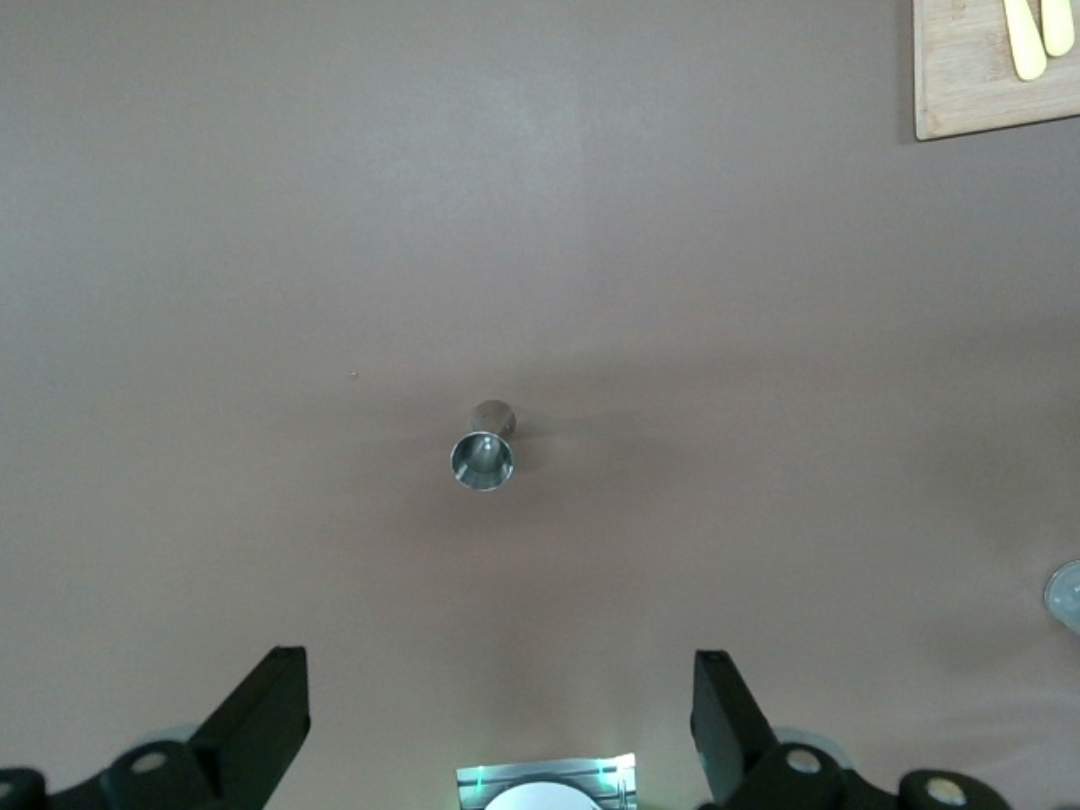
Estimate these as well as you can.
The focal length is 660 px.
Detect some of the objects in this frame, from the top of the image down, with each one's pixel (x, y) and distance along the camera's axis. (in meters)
- gold knife: [1028, 51]; 0.511 m
- wooden cutting board: [966, 80]; 0.519 m
- silver metal cup: [481, 459]; 0.539 m

